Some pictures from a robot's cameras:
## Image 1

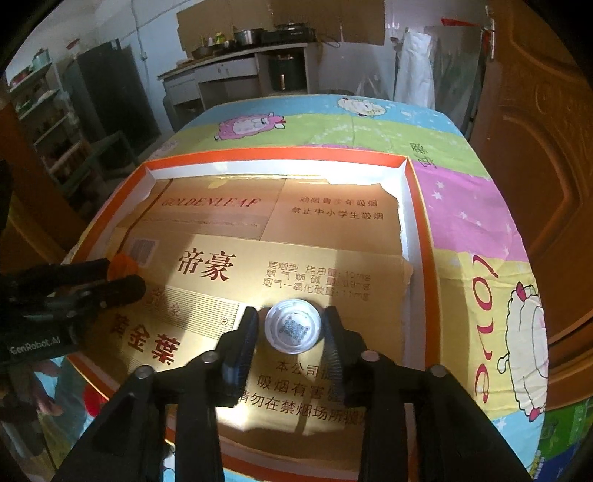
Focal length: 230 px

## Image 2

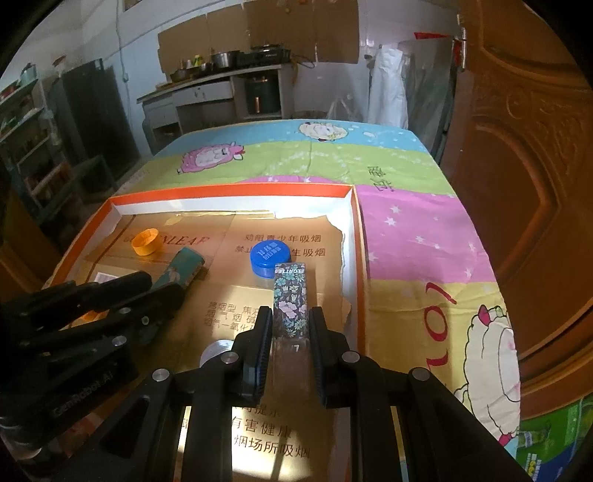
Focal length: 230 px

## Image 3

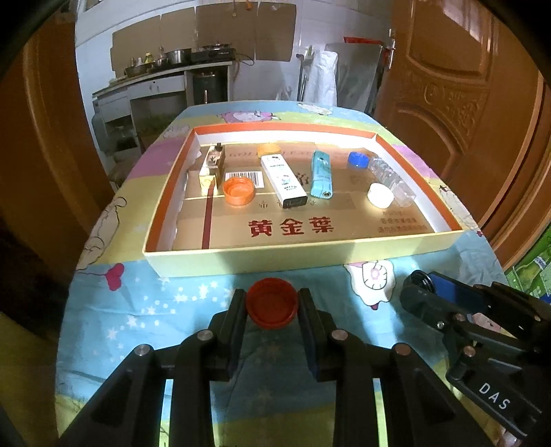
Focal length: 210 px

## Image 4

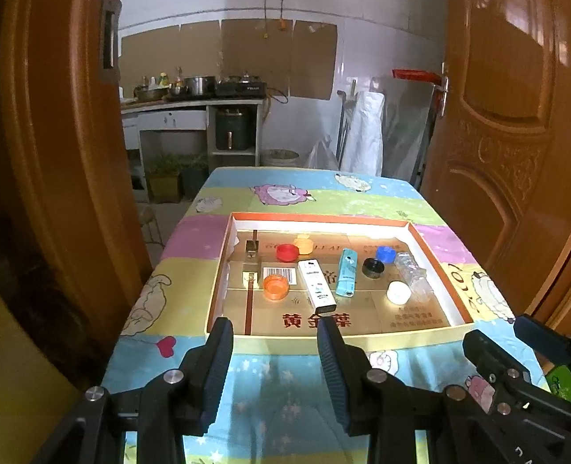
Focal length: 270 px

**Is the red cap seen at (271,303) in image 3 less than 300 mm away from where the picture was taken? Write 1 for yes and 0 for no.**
1

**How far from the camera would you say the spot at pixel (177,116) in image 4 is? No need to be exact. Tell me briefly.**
Roughly 1508 mm from the viewpoint.

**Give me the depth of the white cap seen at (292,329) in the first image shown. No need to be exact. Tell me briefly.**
Looks like 117 mm.

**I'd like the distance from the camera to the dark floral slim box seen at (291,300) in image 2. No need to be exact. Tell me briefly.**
Estimated at 128 mm.

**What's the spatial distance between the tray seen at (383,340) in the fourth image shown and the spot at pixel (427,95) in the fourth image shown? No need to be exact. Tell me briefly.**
Around 1350 mm, point to point.

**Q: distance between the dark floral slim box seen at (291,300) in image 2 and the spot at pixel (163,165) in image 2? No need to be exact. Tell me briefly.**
Approximately 362 mm.

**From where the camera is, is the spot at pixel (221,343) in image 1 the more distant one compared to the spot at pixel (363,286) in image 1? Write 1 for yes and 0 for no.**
0

